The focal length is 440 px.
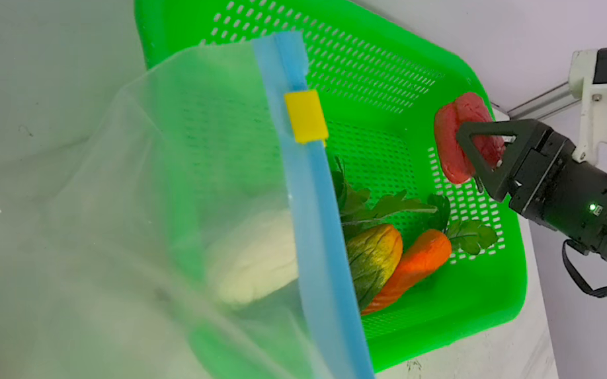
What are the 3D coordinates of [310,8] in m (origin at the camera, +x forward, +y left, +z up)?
(0.352, -0.010, 0.122)

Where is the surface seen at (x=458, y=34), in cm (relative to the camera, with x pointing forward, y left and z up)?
(57.3, -20.3, 18.9)

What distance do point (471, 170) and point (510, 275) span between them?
13.4 centimetres

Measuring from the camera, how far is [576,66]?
1.114ft

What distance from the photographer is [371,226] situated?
0.43 metres

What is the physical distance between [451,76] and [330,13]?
176 mm

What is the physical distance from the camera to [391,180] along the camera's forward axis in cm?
49.1

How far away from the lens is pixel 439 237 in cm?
45.0

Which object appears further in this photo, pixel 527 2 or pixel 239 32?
pixel 527 2

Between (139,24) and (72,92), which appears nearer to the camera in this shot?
(139,24)

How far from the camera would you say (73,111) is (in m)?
0.33

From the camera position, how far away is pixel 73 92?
13.12 inches

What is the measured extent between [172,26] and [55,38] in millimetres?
101

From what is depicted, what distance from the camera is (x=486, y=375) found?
1.650 ft

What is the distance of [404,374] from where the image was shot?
424mm

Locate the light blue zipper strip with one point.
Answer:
[320, 238]

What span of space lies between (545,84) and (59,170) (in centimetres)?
68.5

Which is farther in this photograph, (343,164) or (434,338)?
(343,164)
